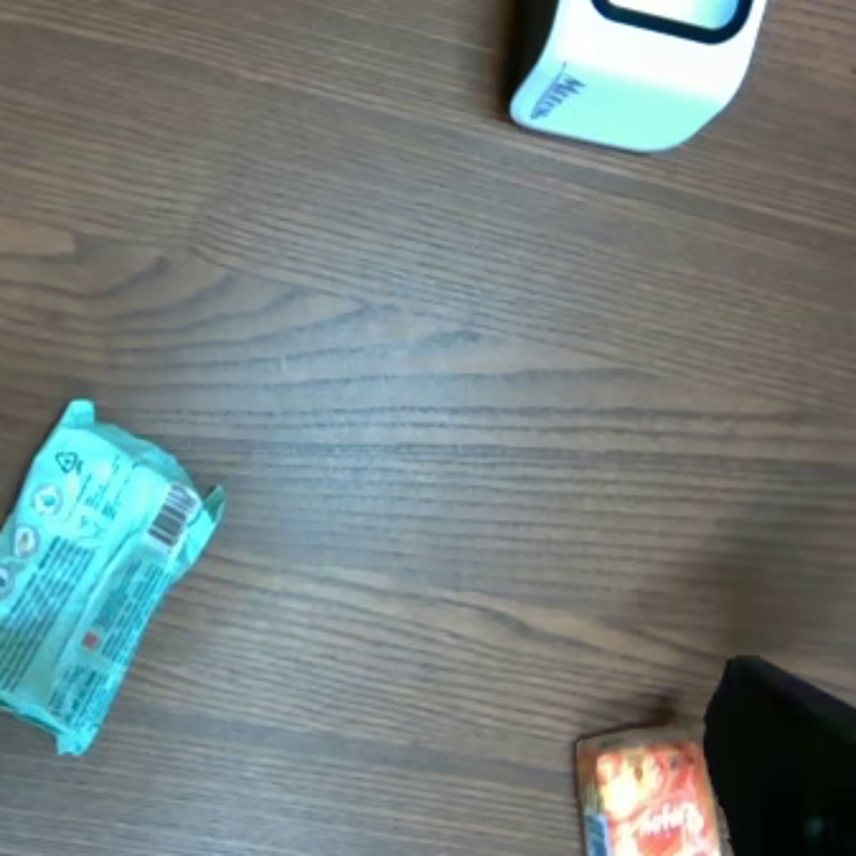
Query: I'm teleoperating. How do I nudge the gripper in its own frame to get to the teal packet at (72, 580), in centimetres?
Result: 9.6 centimetres left, 13.6 centimetres down, 19.1 centimetres forward
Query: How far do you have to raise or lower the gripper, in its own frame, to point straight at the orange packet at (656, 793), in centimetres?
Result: 24.7 centimetres down
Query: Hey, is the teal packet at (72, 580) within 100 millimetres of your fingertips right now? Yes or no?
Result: no
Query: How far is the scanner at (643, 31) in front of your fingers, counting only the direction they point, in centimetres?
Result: 29.5 centimetres
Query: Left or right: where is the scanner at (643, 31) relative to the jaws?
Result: right
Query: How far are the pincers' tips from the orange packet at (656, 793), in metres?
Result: 0.343 metres
